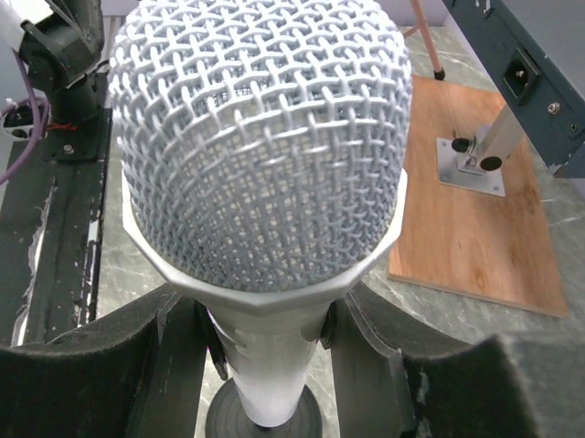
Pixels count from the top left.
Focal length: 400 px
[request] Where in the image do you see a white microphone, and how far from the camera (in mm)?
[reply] (261, 155), 59 millimetres
